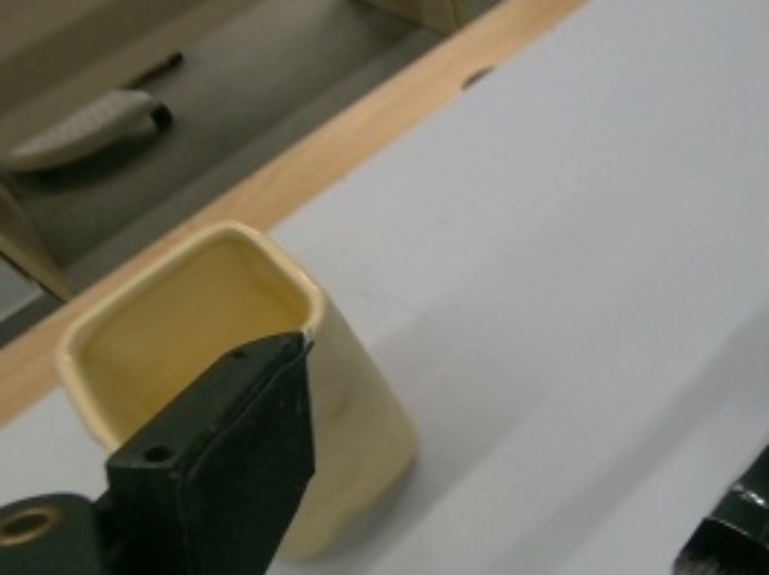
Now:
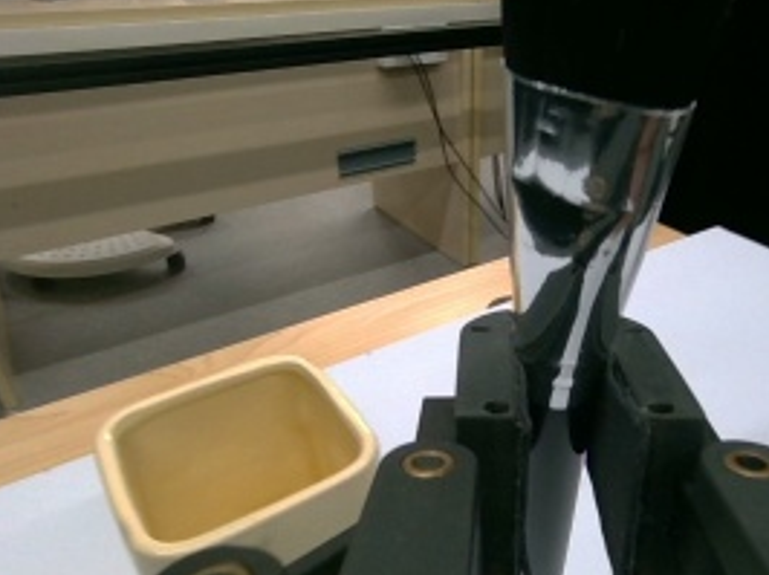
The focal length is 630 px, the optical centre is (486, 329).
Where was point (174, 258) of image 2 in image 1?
[159, 113]
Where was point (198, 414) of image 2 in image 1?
[154, 307]
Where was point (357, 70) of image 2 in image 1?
out of view
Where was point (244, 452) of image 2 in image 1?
[222, 327]
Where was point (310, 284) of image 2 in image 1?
[302, 102]
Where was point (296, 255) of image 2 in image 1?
[278, 74]
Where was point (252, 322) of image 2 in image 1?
[258, 159]
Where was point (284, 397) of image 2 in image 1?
[238, 265]
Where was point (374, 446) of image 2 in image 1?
[323, 303]
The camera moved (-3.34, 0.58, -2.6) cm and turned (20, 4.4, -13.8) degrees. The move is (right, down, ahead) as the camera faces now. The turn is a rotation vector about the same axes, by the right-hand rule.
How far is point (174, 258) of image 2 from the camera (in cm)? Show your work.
Same point in image 1: (159, 113)
Lens distortion: small
Without the rotation = (159, 113) rotated by (-20, -4.4, 13.8) degrees = (157, 262)
Shift in x = 157 - 174 = -17 px
Pixels from centre = 157 - 486 = -329 px
Depth = (focal length * move right - pixels from centre * move ahead) / shift = (630 * (-3.34) - (-329) * (-2.6)) / (-17) = (-2104.2 - 855.4) / (-17) = -2959.6 / (-17) = 174.1 cm
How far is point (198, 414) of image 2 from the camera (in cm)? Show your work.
Same point in image 1: (154, 307)
Lens distortion: small
Without the rotation = (154, 307) rotated by (-20, -4.4, 13.8) degrees = (68, 442)
Shift in x = 68 - 198 = -130 px
Pixels from centre = 68 - 486 = -418 px
Depth = (focal length * move right - pixels from centre * move ahead) / shift = (630 * (-3.34) - (-418) * (-2.6)) / (-130) = (-2104.2 - 1086.8) / (-130) = -3191 / (-130) = 24.5 cm
